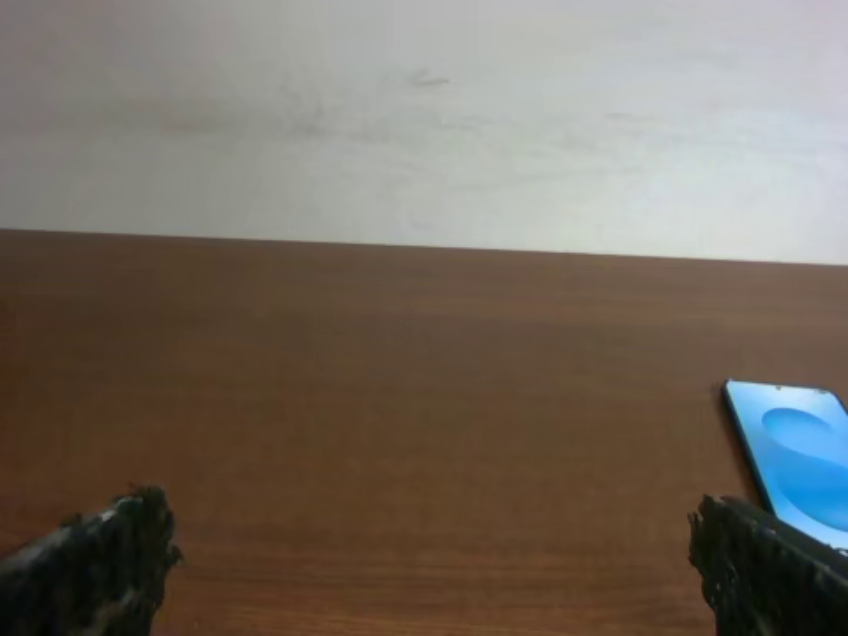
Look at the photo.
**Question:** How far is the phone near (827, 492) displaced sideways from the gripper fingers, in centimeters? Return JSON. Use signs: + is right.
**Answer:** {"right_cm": 21.9}

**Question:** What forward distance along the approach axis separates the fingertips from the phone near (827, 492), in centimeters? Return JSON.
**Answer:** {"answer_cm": 17.7}

